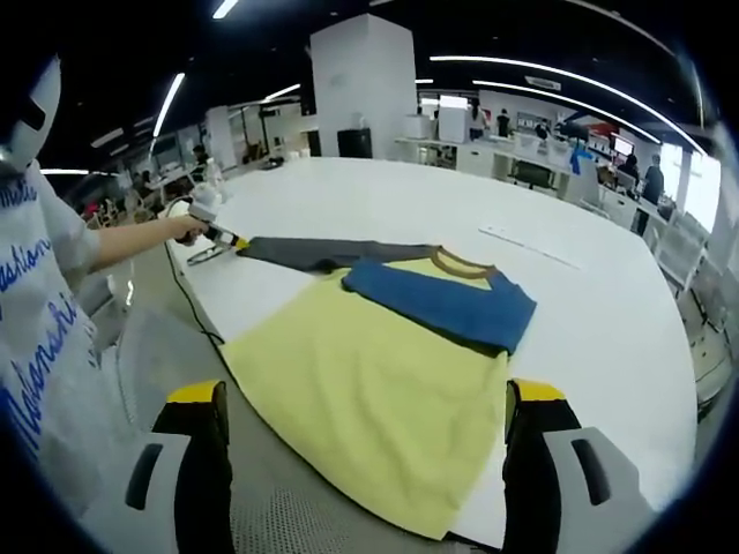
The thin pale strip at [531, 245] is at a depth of 50 cm.
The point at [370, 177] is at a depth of 101 cm.
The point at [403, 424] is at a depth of 23 cm.
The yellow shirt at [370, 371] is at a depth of 28 cm.
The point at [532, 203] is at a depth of 73 cm.
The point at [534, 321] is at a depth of 32 cm.
